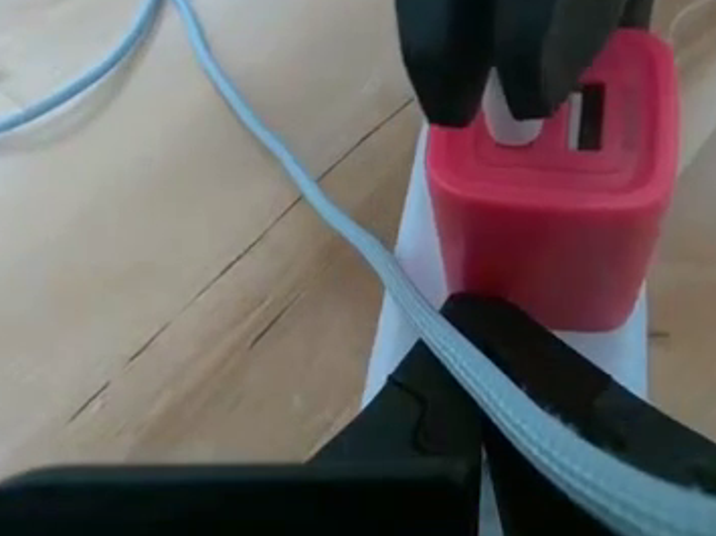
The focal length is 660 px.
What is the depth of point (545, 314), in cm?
11.2
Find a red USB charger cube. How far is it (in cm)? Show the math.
Pixel: (555, 215)
Opposite edges: (427, 181), (674, 181)
Size in pixels = 674 − 427 = 247 px
Physical size ≈ 3.4 cm
Distance from the camera = focal length × physical size / size in pixels = 660 × 3.4 / 247 = 9.1 cm
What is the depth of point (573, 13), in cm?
8.0
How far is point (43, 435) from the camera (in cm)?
15.5
